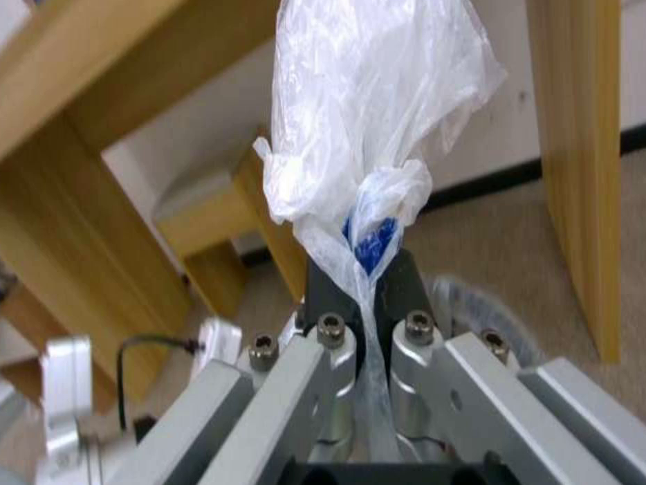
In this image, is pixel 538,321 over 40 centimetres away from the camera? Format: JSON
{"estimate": true}
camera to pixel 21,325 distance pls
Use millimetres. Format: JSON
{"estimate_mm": 1044}
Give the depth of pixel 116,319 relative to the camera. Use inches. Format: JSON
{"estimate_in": 44.4}
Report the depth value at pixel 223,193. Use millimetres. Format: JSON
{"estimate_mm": 941}
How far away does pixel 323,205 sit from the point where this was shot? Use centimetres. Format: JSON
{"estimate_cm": 10.8}
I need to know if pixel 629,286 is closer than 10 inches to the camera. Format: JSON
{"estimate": false}
